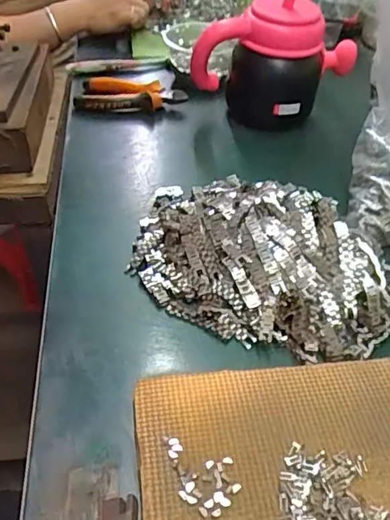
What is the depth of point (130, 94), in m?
0.710
